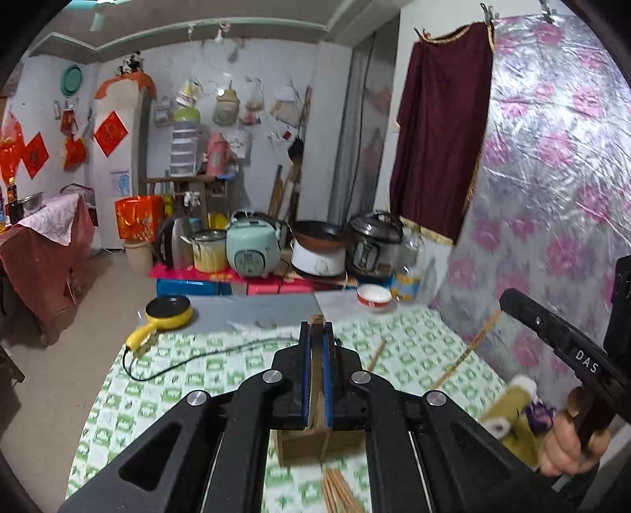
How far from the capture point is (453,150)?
70.2cm

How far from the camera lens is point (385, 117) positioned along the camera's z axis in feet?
6.792

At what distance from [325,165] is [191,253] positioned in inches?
64.84

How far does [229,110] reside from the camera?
1.816m

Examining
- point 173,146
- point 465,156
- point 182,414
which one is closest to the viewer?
point 182,414

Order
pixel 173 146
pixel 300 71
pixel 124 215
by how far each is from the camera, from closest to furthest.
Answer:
1. pixel 124 215
2. pixel 173 146
3. pixel 300 71

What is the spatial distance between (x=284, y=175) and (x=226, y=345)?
205.8 centimetres

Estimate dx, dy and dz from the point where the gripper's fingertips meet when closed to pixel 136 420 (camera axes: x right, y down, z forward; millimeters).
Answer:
(-337, 250, 158)

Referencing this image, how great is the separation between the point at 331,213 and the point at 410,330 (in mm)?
1860

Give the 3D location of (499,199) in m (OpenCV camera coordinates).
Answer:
(0.536, -0.203, 0.542)

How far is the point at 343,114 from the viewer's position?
1.948m

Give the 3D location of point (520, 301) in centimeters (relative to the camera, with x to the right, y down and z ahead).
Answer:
(15.8, 2.6, 13.7)

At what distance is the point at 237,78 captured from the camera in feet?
5.593

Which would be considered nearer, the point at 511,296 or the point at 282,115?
the point at 511,296

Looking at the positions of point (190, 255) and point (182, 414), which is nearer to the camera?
point (182, 414)

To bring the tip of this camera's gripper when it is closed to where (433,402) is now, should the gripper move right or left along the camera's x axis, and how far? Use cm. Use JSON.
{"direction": "right", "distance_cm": 3.7}

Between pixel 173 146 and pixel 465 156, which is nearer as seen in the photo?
pixel 465 156

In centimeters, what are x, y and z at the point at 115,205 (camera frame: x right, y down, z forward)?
(-161.9, -51.1, 139.9)

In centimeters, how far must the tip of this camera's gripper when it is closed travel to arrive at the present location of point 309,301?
71.1

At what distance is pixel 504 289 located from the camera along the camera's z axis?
1.822ft

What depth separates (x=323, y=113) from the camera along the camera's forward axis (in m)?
1.911

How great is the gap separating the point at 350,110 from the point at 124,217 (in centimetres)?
220.6

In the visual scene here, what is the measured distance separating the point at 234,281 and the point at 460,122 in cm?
104.5

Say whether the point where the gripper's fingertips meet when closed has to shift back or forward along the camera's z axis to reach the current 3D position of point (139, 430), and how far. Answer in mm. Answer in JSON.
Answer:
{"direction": "forward", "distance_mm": 141}

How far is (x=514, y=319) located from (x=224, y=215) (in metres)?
2.212

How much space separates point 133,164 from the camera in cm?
158.8

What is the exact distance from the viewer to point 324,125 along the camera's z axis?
1.968 meters
